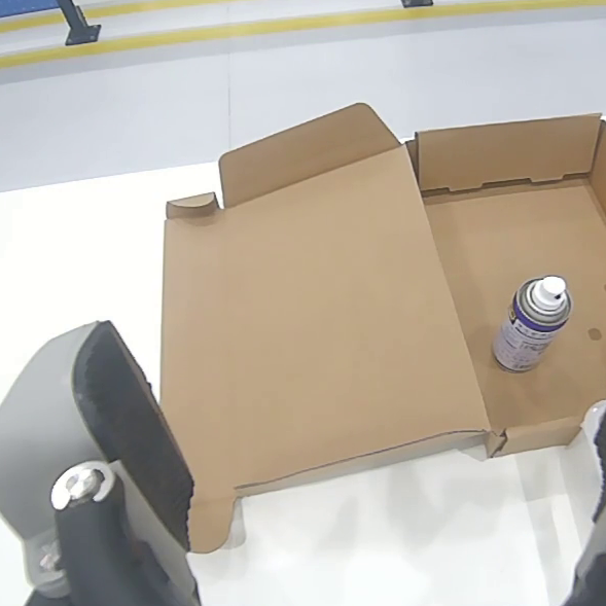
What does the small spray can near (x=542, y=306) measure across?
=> About 3.9cm, judging by the image.
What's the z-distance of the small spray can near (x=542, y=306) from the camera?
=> The camera is 36.6cm from the small spray can near (x=542, y=306).
